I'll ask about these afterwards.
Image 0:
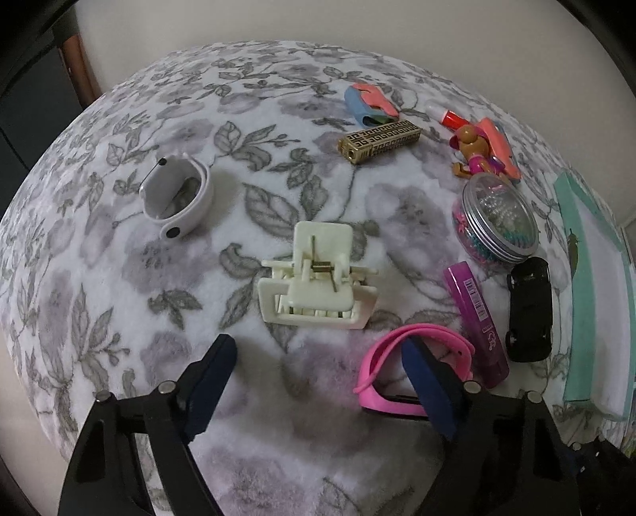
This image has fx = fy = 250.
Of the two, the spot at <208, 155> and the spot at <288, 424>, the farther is the spot at <208, 155>.
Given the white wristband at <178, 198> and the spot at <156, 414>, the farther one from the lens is the white wristband at <178, 198>.
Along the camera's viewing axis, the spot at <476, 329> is 117 mm out.
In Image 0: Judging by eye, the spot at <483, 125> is 170 mm from the camera.
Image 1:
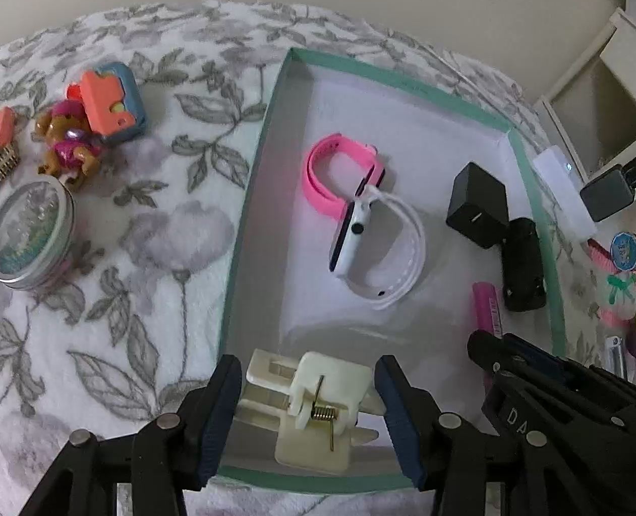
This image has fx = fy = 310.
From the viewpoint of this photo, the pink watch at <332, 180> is 201 mm away.
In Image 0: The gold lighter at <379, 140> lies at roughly 164 mm from the camera.
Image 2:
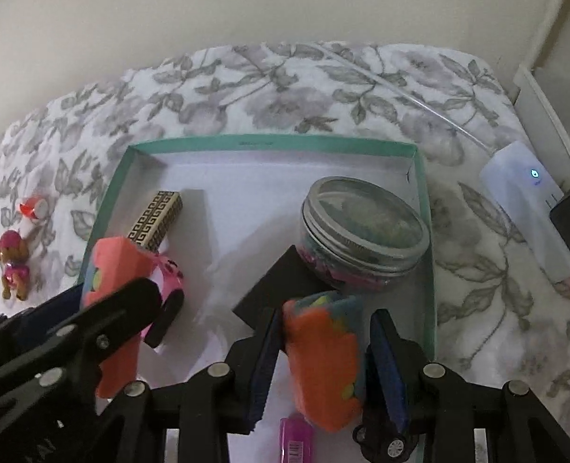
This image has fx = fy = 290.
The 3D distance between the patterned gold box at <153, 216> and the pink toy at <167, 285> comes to 48 mm.
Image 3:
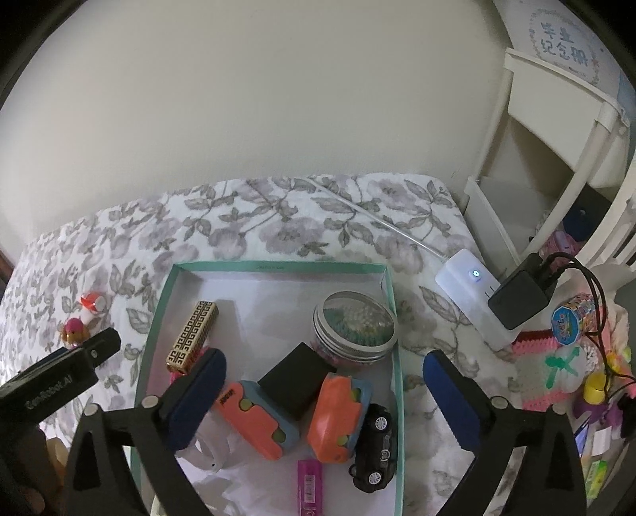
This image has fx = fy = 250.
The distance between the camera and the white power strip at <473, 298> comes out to 216 mm.
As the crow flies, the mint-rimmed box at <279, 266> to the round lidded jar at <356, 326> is 102 mm.
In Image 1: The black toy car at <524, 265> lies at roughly 190 mm from the camera.
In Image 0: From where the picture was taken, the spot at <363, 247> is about 143 mm away.
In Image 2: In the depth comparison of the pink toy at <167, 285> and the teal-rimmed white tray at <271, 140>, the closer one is the pink toy.
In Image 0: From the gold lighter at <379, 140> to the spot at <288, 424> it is 196 mm.
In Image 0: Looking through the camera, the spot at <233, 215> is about 147 mm away.
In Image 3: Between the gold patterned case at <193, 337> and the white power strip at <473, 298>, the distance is 271 mm.
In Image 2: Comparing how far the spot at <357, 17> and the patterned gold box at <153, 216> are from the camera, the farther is the spot at <357, 17>.
